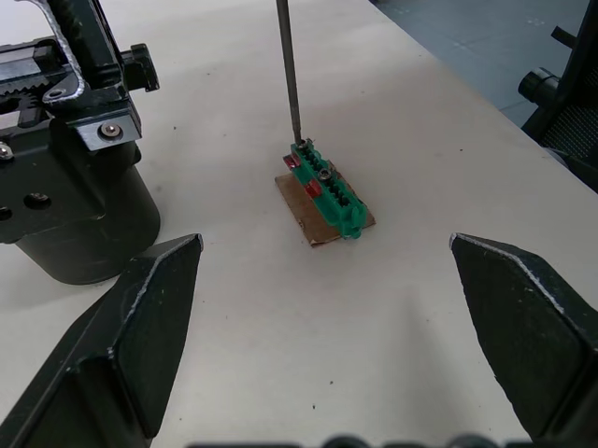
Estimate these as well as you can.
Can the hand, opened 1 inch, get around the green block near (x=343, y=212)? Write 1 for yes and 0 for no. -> 1
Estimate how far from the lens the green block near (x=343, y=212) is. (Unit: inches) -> Approximately 5.2 inches
